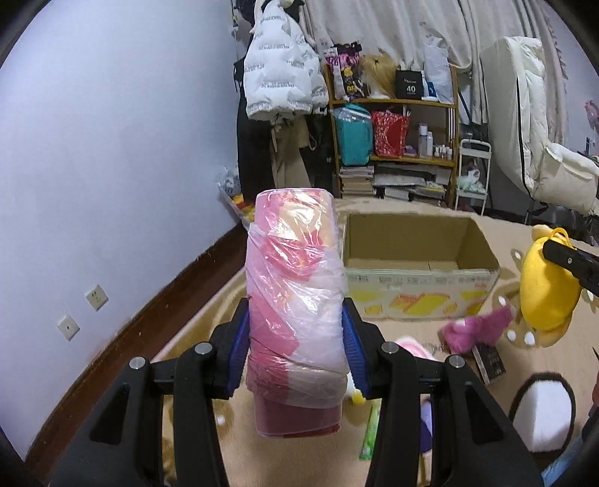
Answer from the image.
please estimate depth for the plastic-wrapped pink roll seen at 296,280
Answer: The depth is 4.2 inches.
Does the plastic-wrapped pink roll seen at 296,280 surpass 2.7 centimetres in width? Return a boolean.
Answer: true
